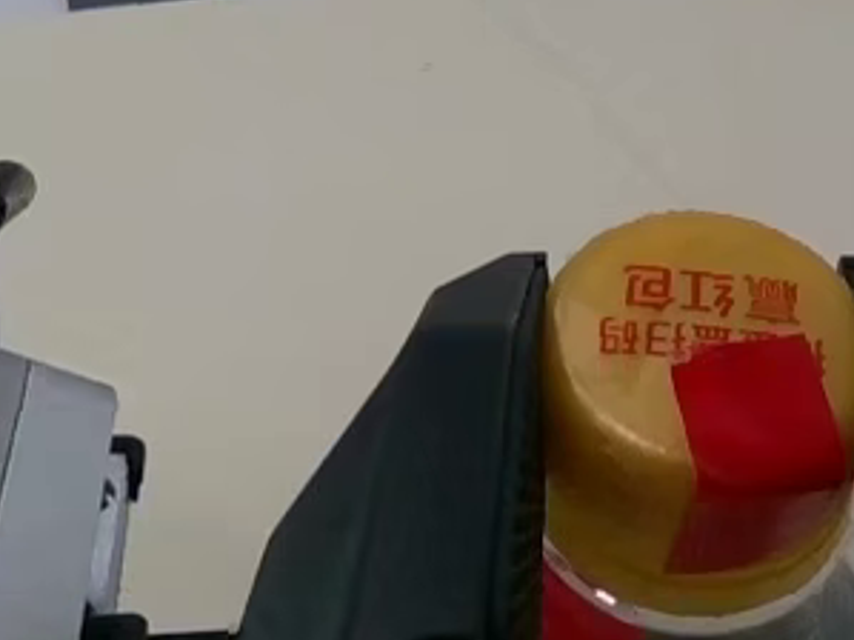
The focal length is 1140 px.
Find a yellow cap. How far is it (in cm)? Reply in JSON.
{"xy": [698, 461], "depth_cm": 7.7}
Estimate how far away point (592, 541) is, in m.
0.085
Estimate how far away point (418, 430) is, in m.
0.069
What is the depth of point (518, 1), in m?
0.645
